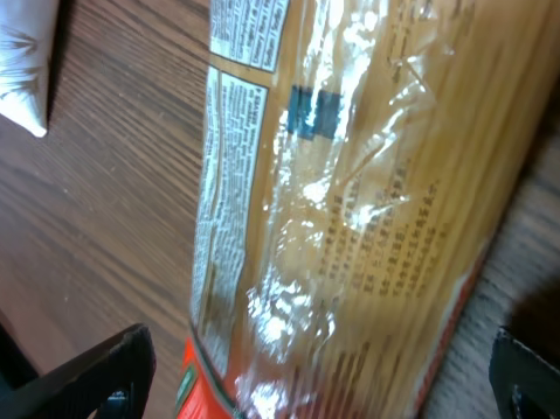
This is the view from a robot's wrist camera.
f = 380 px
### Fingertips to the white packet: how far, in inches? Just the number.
7.0

